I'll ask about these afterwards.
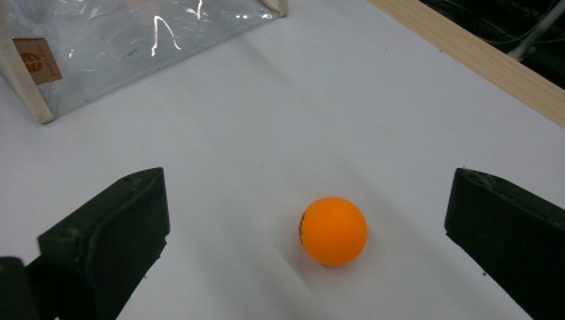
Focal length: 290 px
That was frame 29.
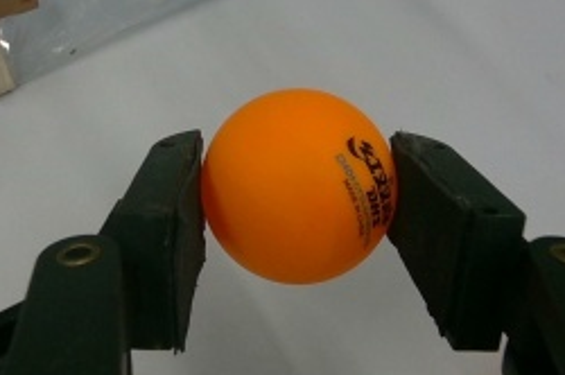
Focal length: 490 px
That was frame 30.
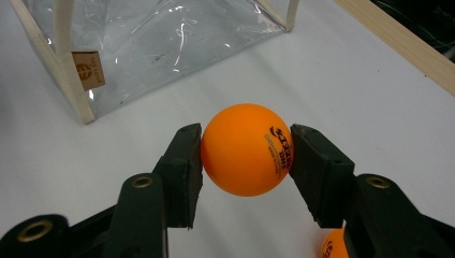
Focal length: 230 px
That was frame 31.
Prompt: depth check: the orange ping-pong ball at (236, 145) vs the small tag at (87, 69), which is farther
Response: the small tag

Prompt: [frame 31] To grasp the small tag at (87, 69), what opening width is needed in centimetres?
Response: 1.7 cm

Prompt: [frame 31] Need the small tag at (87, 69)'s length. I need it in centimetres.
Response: 2.9 cm

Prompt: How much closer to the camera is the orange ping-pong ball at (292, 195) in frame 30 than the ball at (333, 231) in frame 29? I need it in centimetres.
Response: 8.4 cm

